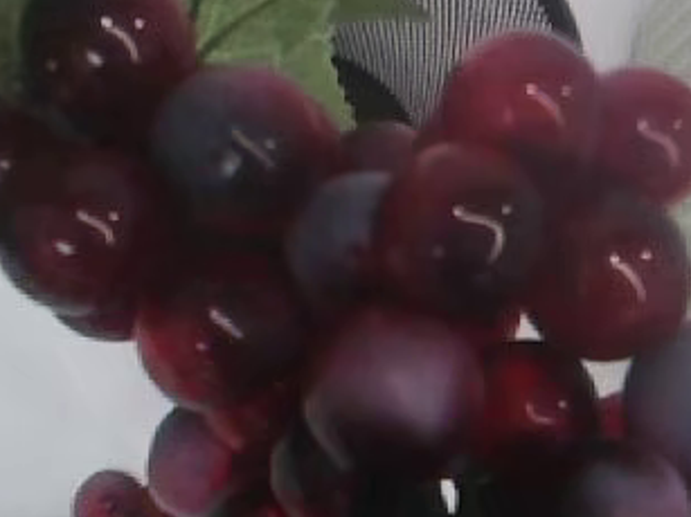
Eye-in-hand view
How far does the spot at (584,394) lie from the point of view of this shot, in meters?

0.122 m

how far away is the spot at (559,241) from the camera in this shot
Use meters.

0.119 m

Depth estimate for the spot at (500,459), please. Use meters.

0.119 m

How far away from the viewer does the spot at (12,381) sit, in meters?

0.321 m

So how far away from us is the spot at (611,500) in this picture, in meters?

0.112 m

